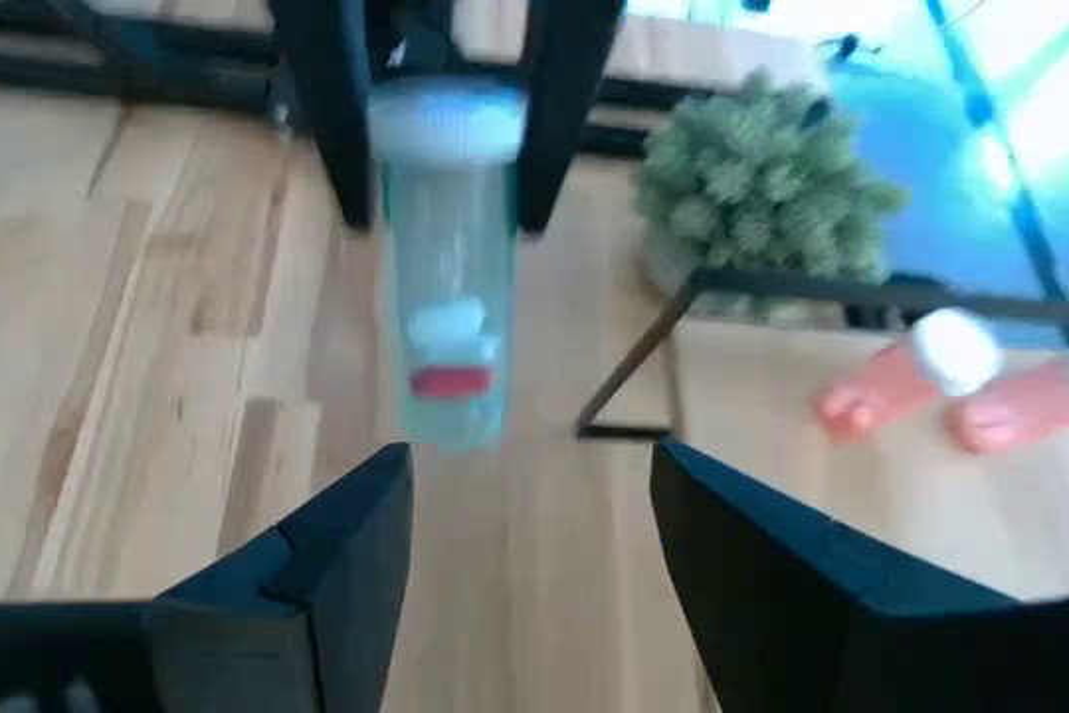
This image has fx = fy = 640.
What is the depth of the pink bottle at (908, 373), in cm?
22.0
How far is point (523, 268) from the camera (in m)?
0.45
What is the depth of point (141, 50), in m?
0.43
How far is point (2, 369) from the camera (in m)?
0.37
